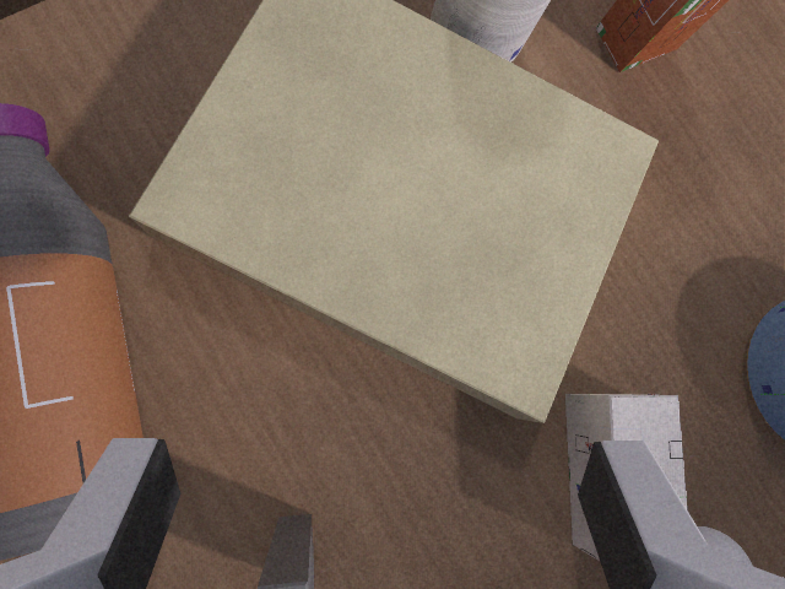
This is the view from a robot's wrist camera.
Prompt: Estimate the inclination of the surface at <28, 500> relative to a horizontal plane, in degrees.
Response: roughly 5 deg

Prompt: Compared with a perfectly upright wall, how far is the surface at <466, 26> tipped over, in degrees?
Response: roughly 0 deg

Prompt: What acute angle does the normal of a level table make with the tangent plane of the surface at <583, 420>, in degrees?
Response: roughly 0 deg

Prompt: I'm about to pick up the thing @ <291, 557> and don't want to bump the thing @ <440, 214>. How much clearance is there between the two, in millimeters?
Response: roughly 82 mm

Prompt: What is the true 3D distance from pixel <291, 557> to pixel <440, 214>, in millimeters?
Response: roughly 152 mm

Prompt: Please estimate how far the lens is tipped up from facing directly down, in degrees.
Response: roughly 12 deg

